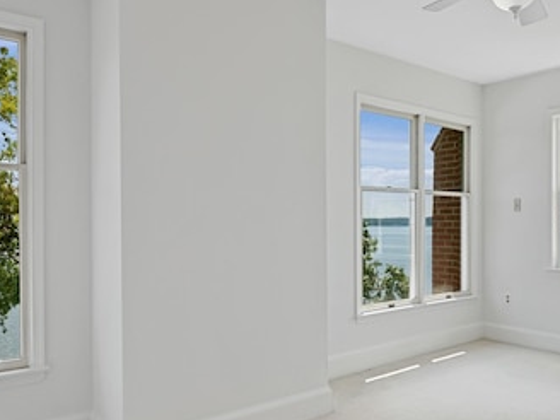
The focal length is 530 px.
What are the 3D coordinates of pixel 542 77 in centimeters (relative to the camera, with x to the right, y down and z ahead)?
(266, -134, 516)

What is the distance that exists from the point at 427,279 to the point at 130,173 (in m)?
3.26

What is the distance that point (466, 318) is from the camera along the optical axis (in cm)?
546

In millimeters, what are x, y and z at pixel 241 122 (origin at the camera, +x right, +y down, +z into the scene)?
(-212, -521, 3269)

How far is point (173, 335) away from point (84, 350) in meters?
0.62

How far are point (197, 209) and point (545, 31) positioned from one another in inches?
121

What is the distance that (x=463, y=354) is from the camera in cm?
493

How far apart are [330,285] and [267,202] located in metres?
1.31

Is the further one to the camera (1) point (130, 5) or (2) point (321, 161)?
(2) point (321, 161)

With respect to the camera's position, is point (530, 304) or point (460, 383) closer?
point (460, 383)

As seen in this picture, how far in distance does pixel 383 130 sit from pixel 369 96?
0.39 metres

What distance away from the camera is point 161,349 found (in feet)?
9.71

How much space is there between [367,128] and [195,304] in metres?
2.50

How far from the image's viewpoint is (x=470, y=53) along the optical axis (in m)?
4.65

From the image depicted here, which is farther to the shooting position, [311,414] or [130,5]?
[311,414]

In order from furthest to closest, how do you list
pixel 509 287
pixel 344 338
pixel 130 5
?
pixel 509 287, pixel 344 338, pixel 130 5

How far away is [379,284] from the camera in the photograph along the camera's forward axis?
15.9ft

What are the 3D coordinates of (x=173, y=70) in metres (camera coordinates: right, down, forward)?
(-0.56, -0.75, 3.03)

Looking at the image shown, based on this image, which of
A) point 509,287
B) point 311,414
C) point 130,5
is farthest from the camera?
point 509,287

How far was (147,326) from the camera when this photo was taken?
292 centimetres

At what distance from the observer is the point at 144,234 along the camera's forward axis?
9.60ft

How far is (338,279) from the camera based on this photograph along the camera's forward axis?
14.6 feet

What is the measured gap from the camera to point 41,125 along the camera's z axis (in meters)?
3.18
